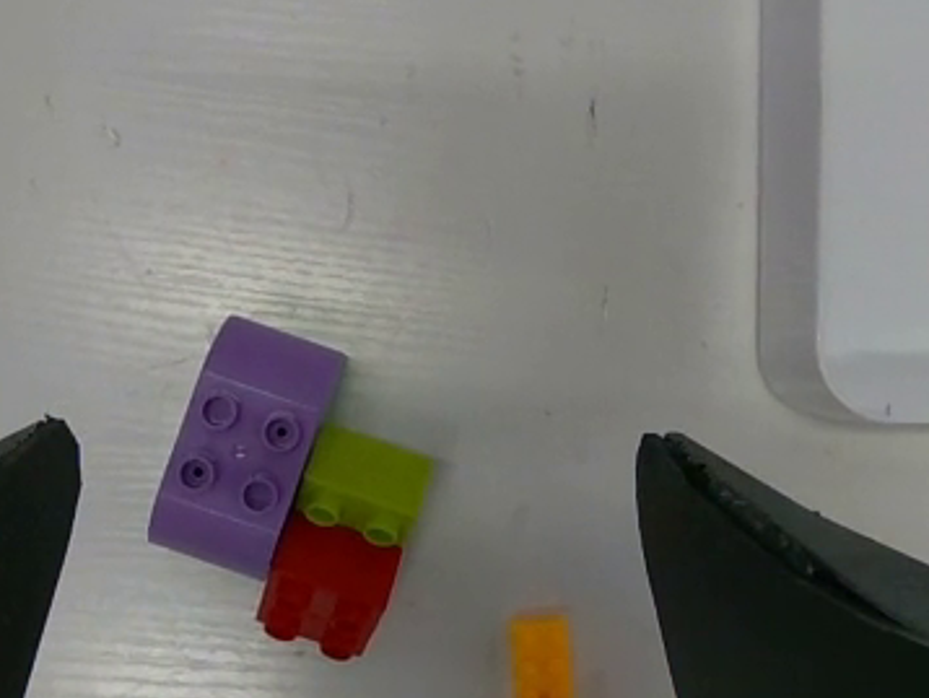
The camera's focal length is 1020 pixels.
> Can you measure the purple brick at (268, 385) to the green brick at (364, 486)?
0.038 m
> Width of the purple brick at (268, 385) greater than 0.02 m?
Yes
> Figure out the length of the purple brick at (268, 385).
0.060 m
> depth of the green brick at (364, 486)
0.264 m
